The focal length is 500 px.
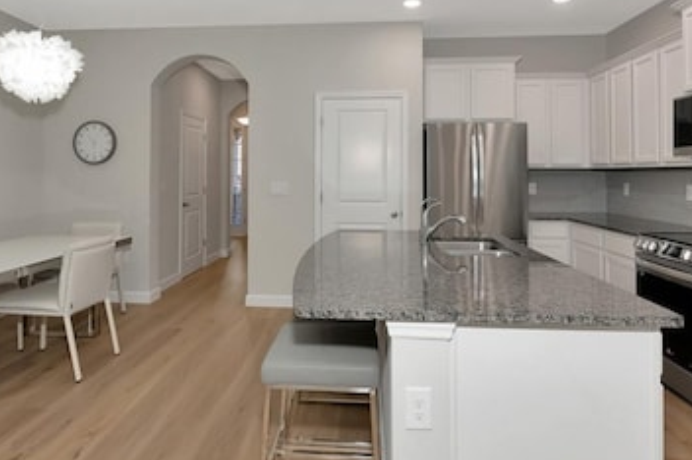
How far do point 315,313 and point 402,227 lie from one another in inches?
132

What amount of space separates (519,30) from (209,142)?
4.39 meters

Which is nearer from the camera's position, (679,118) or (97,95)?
(679,118)

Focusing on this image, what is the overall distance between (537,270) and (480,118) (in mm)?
2971

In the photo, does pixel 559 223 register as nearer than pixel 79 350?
No

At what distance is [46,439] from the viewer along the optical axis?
2559 mm

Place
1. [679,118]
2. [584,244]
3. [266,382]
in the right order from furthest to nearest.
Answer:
[584,244], [679,118], [266,382]

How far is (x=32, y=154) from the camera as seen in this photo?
4759 mm

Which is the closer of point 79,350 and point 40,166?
point 79,350

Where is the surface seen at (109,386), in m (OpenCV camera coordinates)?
(-1.48, 0.95, 3.16)

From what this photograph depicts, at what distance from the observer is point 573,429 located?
160 centimetres

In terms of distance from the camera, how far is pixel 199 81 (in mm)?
6505

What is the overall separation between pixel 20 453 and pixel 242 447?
1.05 metres

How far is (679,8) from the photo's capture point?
328 centimetres

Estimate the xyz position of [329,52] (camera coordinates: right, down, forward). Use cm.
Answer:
(-17, -175, 466)

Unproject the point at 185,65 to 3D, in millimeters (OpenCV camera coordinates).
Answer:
(-1903, -1955, 5595)

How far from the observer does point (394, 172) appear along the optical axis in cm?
478

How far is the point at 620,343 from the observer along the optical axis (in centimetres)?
157

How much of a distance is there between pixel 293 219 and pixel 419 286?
125 inches

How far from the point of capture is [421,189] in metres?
4.79

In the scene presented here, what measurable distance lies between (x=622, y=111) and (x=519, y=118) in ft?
2.97

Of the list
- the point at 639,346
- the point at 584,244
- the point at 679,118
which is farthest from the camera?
the point at 584,244

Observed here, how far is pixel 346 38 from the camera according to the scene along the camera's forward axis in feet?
15.2
